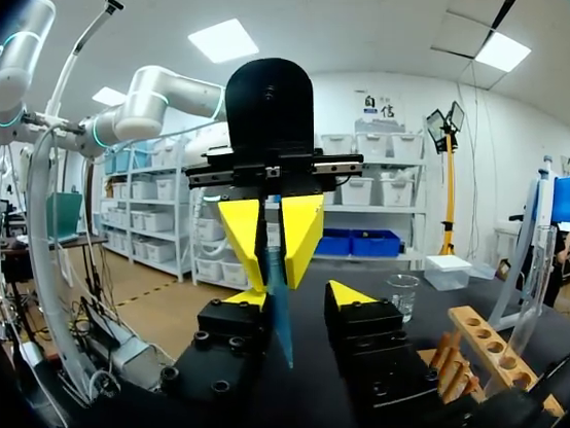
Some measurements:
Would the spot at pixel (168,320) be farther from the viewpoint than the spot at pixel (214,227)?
no
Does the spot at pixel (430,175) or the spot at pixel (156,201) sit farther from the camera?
the spot at pixel (156,201)
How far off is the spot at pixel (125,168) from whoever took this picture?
2.68 m
